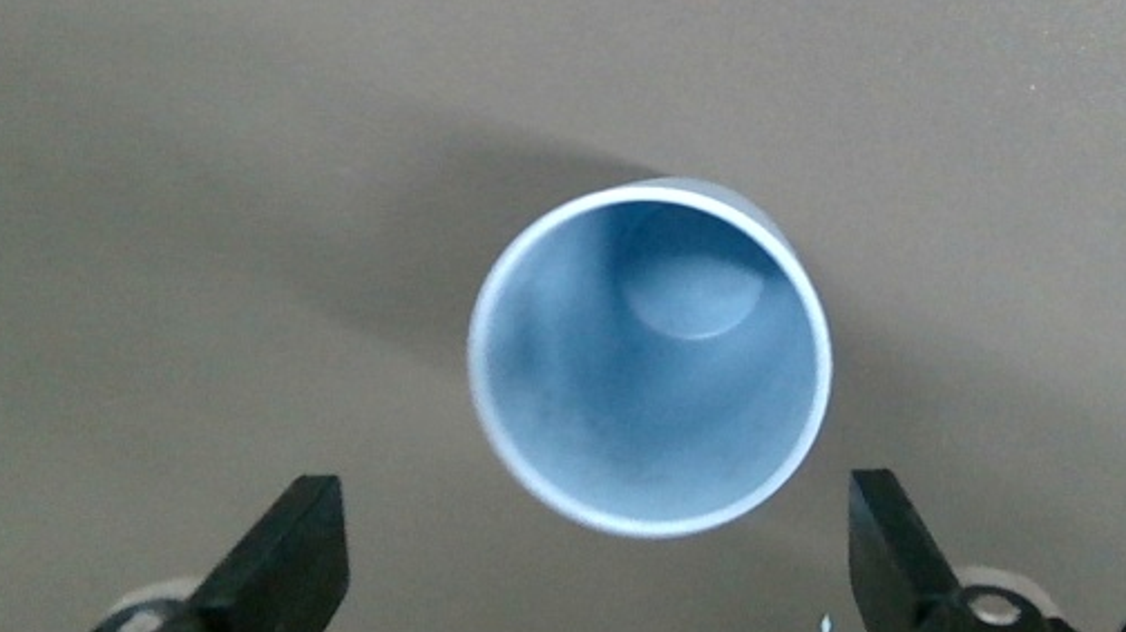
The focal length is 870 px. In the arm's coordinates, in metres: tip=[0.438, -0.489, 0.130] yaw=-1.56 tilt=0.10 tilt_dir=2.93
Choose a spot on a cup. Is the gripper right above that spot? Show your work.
Cup: at (651, 342)
Going straight down, the gripper lands at: (631, 323)
Gap right in the image ≈ 0.007 m
Gap up in the image ≈ -0.006 m
Image right, in the arm's axes = (cos(yaw), sin(yaw)) = (cos(-1.56), sin(-1.56)) = (0.011, -1.000)
Image up, in the arm's axes = (-sin(yaw), cos(yaw)) = (1.000, 0.011)
Move = gap right × image right + gap up × image up = 0.007 × (0.011, -1.000) + (-0.006) × (1.000, 0.011) = (-0.006, -0.007) m
Target = tip + move = (0.438, -0.489) + (-0.006, -0.007) = (0.432, -0.496) m
Length of the move = √((-0.006)² + (-0.007)²) = 0.009 m
Lined up (within 0.02 m)? 0.009 < 0.02, so yes
